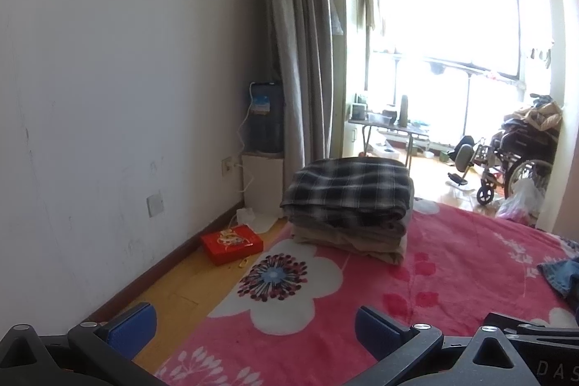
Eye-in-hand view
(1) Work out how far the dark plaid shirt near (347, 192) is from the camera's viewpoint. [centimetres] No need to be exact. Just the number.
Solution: 55
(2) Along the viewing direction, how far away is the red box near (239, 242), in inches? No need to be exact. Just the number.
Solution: 55
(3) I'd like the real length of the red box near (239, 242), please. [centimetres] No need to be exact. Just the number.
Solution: 25
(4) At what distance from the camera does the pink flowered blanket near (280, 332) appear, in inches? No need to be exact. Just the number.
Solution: 16
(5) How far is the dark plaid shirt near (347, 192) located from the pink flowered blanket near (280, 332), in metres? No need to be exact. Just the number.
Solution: 0.29
